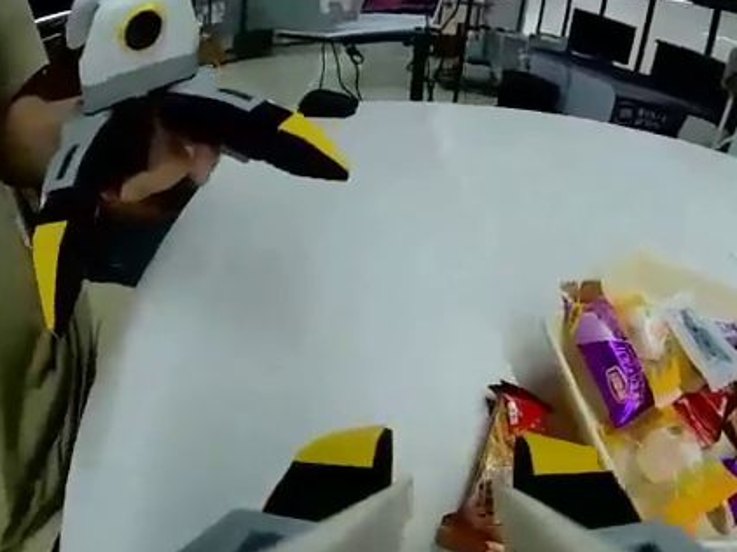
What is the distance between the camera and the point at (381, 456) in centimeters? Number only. 9
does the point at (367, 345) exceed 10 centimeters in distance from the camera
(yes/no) Yes.
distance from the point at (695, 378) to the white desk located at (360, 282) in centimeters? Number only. 22
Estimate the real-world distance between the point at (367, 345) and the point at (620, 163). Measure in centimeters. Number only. 47
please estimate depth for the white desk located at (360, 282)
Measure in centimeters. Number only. 24
